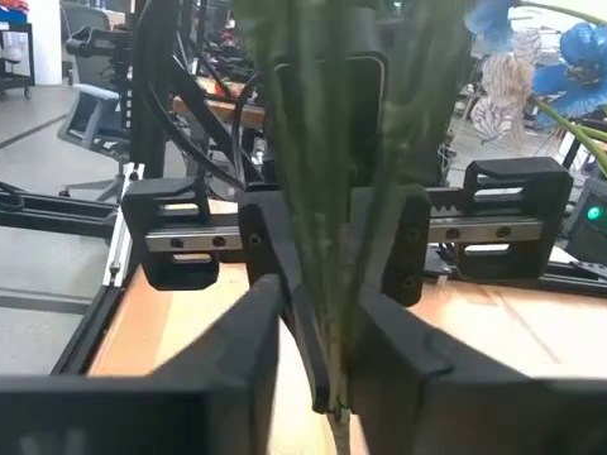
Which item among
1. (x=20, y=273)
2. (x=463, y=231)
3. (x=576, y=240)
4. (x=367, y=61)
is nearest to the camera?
(x=367, y=61)

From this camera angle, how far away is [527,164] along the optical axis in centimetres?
17.8

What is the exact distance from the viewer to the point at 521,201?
179 millimetres

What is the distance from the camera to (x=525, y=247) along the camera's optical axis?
0.610ft

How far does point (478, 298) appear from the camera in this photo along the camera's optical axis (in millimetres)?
576

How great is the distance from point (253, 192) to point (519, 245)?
0.391ft

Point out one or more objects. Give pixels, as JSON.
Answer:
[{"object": "stalks", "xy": [328, 331]}]

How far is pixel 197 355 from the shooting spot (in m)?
0.06

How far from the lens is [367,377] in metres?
0.09

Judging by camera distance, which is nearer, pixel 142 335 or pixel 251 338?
pixel 251 338

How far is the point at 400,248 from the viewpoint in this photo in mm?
168

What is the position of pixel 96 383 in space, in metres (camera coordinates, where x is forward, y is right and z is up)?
(0.033, -0.018, -0.013)

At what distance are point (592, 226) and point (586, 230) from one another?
0.205 feet

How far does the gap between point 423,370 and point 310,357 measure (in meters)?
0.06

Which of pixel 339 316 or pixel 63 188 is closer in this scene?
pixel 339 316

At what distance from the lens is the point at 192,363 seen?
0.06 meters

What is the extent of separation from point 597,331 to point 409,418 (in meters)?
0.62

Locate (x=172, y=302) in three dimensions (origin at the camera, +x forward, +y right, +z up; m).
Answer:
(0.433, -0.142, -0.081)
